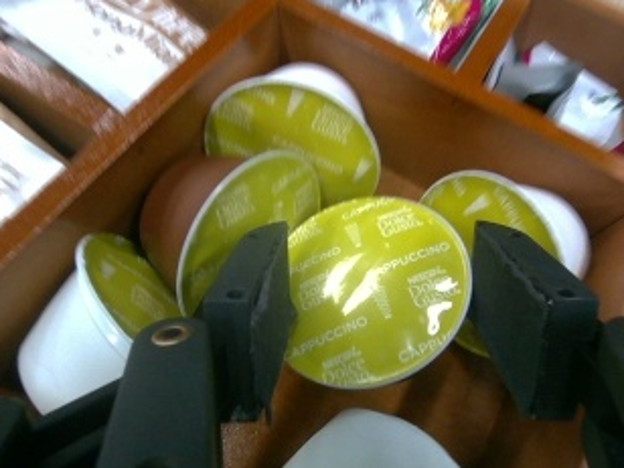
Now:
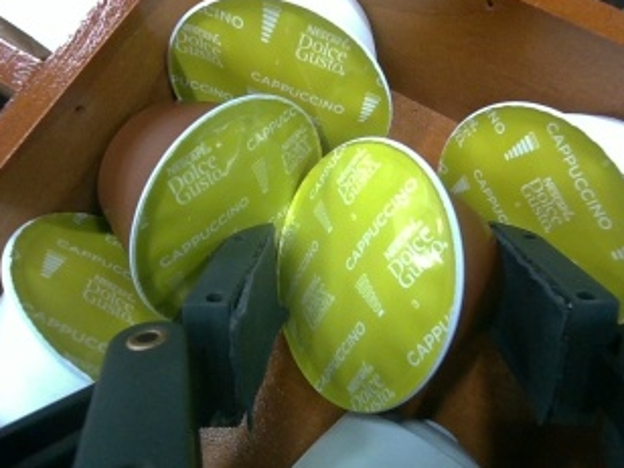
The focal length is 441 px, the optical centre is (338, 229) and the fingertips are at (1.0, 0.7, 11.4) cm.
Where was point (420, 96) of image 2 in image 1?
[396, 166]
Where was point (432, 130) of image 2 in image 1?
[405, 193]
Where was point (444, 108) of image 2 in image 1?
[416, 176]
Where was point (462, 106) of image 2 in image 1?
[430, 175]
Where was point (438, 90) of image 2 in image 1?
[412, 162]
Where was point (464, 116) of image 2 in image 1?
[433, 181]
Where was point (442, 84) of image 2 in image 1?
[415, 157]
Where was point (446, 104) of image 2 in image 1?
[418, 173]
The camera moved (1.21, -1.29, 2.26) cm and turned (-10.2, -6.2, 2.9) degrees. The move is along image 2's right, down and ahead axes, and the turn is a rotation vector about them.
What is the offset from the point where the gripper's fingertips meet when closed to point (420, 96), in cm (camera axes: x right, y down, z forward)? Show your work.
In image 1: (396, 166)
Lens distortion: small
Without the rotation = (396, 166) rotated by (10.2, 6.2, -2.9) degrees = (444, 76)
Disparity in x = 444 − 420 = 24 px
Pixels from centre = 444 − 338 = 106 px
Depth = (focal length × move right − pixels from centre × move ahead) ÷ disparity = (441 × 1.21 − 106 × 2.26) ÷ 24 = (533.61 − 239.56) ÷ 24 = 294.05 ÷ 24 = 12.3 cm
Right of the camera = (x − centre x) × depth ÷ focal length = (420 − 338) × 12.3 ÷ 441 = 2.3 cm
Down from the camera = (y − centre y) × depth ÷ focal length = (96 − 229) × 12.3 ÷ 441 = -3.7 cm
From the fingertips = (right, down, depth) − fingertips = (2.3, -3.7, 12.3) − (1.0, 0.7, 11.4) = (1.3, -4.4, 0.9) cm
Between the fingers? no
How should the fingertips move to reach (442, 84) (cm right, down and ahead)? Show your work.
In image 1: (415, 157)
Lens distortion: small
Without the rotation = (415, 157) rotated by (10.2, 6.2, -2.9) degrees = (464, 65)
Disparity in x = 464 − 442 = 22 px
Pixels from centre = 464 − 338 = 126 px
Depth = (focal length × move right − pixels from centre × move ahead) ÷ disparity = (441 × 1.21 − 126 × 2.26) ÷ 22 = (533.61 − 284.76) ÷ 22 = 248.85 ÷ 22 = 11.3 cm
Right of the camera = (x − centre x) × depth ÷ focal length = (442 − 338) × 11.3 ÷ 441 = 2.7 cm
Down from the camera = (y − centre y) × depth ÷ focal length = (84 − 229) × 11.3 ÷ 441 = -3.7 cm
From the fingertips = (right, down, depth) − fingertips = (2.7, -3.7, 11.3) − (1.0, 0.7, 11.4) = (1.7, -4.4, -0.1) cm
Between the fingers? no
